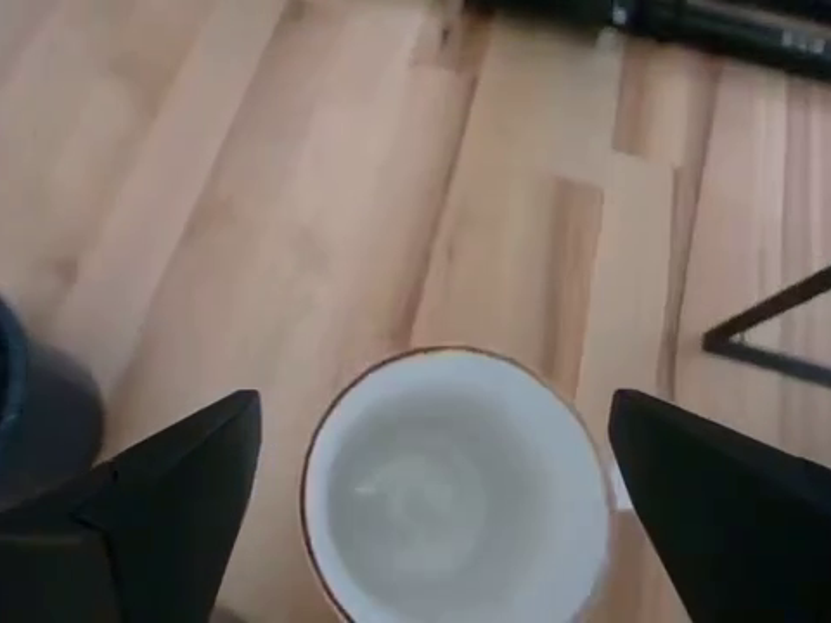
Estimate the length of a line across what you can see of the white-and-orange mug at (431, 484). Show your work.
Actual size ≈ 9.0 cm
Edges: (302, 484), (603, 484)
Size in pixels = 603 − 302 = 301 px
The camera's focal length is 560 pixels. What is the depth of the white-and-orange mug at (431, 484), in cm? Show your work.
Depth = focal length × actual size ÷ size in pixels = 560 × 9.0 ÷ 301 = 16.7 cm
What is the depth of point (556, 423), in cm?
17.5
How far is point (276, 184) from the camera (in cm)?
33.1
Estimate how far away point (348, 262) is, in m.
0.318
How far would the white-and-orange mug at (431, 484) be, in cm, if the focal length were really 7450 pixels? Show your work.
Depth = focal length × actual size ÷ size in pixels = 7450 × 9.0 ÷ 301 = 222.8 cm
